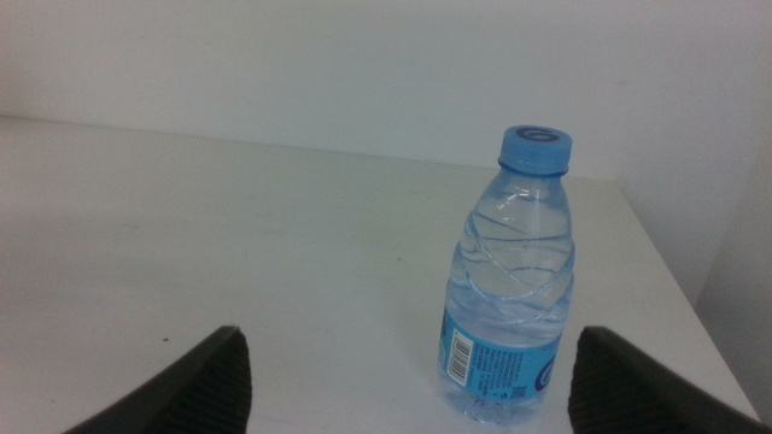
Along the tool's pointing axis, how far past the tip is the blue label? Measure in metres. Tell me briefly.
Answer:
Looks like 0.134 meters.
In this image, is the bottle less than 0.067 meters from the tips of the fingers? (yes/no)
Answer:
no
lateral delta fingertips to the blue label
Measure in metres. Tell me briefly.
Answer:
For the blue label: 0.054 meters right.
